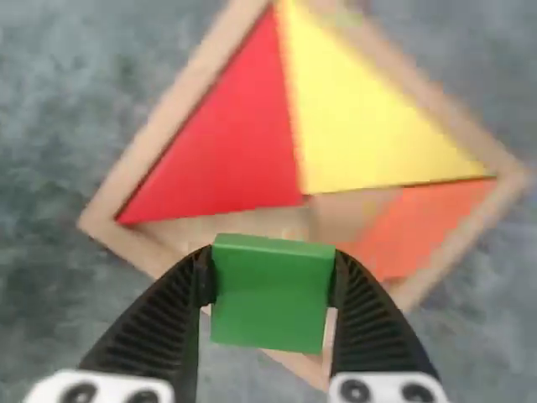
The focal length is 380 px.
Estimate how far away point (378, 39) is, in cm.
14.0
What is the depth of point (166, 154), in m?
0.15
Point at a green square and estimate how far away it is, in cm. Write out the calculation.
Location: (273, 280)
Edges: (218, 287), (326, 300)
Size in pixels = √((326 − 218)² + (300 − 287)²) = 109 px
Physical size ≈ 3.4 cm
Distance = focal length × physical size / size in pixels = 380 × 3.4 / 109 = 11.9 cm
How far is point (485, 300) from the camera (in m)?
0.17
